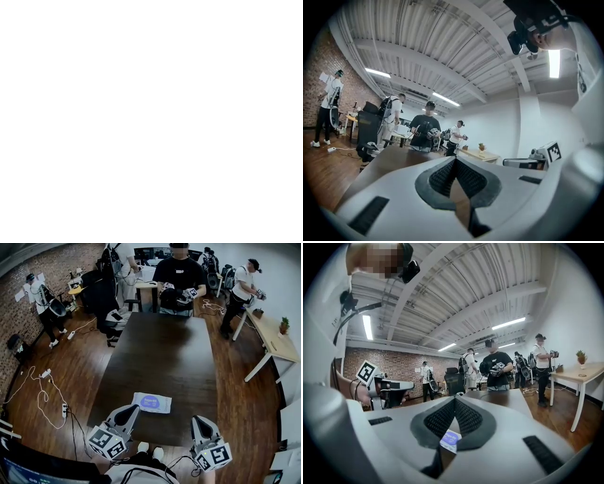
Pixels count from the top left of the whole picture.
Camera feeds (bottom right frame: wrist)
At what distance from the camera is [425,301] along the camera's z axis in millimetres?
1443

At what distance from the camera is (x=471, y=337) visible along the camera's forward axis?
136.11 inches

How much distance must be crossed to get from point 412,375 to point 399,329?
90.50 inches

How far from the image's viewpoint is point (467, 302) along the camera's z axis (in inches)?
64.95

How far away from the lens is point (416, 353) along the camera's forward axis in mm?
3610

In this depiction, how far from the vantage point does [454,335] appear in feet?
11.410

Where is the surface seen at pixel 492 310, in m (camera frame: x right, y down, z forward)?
(1.262, -1.717, 1.891)

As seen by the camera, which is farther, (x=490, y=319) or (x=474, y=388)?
(x=490, y=319)

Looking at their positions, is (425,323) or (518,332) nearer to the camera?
(425,323)

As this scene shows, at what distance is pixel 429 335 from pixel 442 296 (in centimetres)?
178.8

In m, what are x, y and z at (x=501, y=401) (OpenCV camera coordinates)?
(0.468, 0.396, 0.589)

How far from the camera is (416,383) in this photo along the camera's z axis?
3312mm

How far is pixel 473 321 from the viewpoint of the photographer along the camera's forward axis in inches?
98.91

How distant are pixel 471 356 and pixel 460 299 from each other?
1.621 m

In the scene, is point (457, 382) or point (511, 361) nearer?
point (511, 361)

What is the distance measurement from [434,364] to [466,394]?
370.9 cm

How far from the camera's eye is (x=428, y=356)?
4155 millimetres
